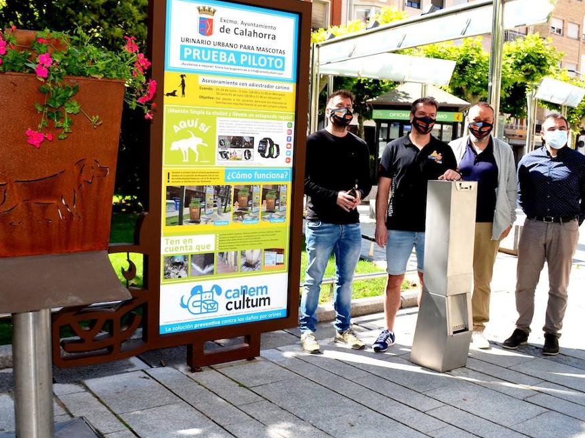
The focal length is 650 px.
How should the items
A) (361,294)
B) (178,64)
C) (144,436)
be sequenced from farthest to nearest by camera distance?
(361,294) > (178,64) > (144,436)

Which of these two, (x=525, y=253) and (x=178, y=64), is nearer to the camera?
(x=178, y=64)

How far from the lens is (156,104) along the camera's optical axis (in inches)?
137

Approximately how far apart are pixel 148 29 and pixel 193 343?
2119mm

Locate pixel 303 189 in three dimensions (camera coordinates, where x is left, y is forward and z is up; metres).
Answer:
(-0.09, 4.93, 0.22)

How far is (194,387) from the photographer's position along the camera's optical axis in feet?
13.9

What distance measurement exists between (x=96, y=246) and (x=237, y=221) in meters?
1.85

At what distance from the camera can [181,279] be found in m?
4.40

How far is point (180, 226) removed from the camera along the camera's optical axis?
4334 millimetres

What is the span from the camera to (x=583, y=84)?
33.4m

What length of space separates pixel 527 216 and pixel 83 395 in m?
3.71

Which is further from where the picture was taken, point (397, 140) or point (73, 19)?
point (73, 19)

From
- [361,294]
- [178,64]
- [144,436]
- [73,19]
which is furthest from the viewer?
[73,19]

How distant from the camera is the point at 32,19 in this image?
1107 cm

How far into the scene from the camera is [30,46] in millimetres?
2544

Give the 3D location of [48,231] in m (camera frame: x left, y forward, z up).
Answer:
(1.00, 2.62, -0.05)

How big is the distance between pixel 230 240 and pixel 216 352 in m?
0.81

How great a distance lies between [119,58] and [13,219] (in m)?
0.88

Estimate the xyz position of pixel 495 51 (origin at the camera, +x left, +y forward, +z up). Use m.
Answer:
(-2.13, 6.85, 1.76)

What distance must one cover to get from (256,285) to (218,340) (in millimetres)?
680

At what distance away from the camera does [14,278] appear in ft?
8.36

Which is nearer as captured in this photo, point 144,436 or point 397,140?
point 144,436

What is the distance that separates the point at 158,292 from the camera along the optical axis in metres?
4.28
